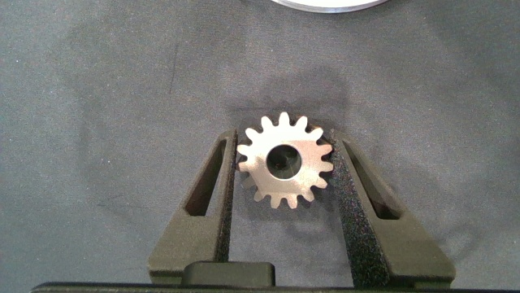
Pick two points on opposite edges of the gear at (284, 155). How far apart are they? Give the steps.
True size ≈ 4.0 cm
Opposite edges: (283, 112), (287, 201)
Size in pixels = √((287 − 283)² + (201 − 112)²) = 89 px
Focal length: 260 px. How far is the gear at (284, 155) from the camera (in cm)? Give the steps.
Depth = focal length × true size / size in pixels = 260 × 4.0 / 89 = 11.7 cm
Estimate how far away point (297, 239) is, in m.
0.143
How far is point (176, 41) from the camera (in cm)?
12.8
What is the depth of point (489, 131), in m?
0.132
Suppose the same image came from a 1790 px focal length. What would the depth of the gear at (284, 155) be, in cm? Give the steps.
Depth = focal length × true size / size in pixels = 1790 × 4.0 / 89 = 80.4 cm
